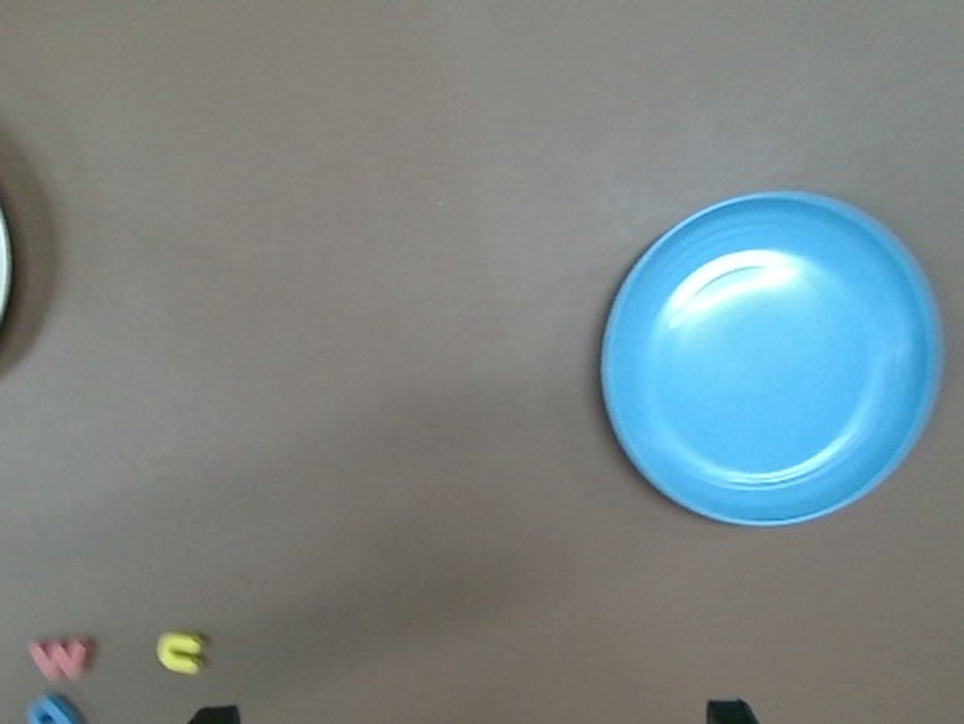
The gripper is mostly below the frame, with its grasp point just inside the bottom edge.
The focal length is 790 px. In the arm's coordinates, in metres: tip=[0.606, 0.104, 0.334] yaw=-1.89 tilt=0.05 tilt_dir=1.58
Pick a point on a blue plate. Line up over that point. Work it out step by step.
Blue plate: at (771, 354)
Going straight down, the gripper lands at: (530, 452)
Offset right in the picture ≈ 0.149 m
Offset up in the picture ≈ 0.061 m
Picture right, in the arm's axes = (cos(yaw), sin(yaw)) = (cos(-1.89), sin(-1.89)) = (-0.314, -0.949)
Picture up, in the arm's axes = (-sin(yaw), cos(yaw)) = (0.949, -0.314)
Move = offset right × picture right + offset up × picture up = 0.149 × (-0.314, -0.949) + 0.061 × (0.949, -0.314) = (0.011, -0.161) m
Goal = tip + move = (0.606, 0.104) + (0.011, -0.161) = (0.617, -0.057) m
Distance to move = √(0.011² + (-0.161)²) = 0.161 m
Already lined up (within 0.02 m)? 0.161 ≥ 0.02, so no
